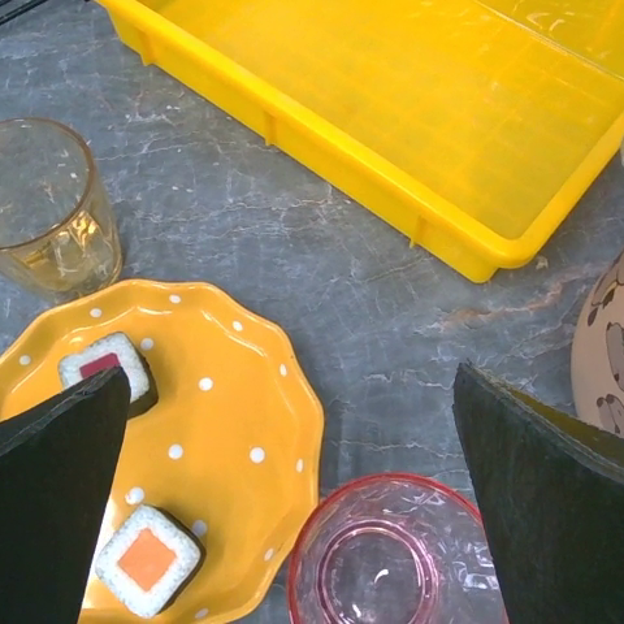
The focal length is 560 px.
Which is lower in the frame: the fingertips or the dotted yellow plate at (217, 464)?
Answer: In the frame, the dotted yellow plate at (217, 464) appears lower than the fingertips.
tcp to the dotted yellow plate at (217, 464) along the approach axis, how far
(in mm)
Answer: Estimated 48 millimeters.
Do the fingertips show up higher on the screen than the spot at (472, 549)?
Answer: Yes.
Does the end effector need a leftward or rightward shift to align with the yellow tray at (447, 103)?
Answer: Going by the photo, right.
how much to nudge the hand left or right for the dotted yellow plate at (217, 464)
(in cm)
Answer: Approximately 4.0 centimeters to the left.
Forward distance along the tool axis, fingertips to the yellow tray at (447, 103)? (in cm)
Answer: 30.1 centimeters from the fingertips.
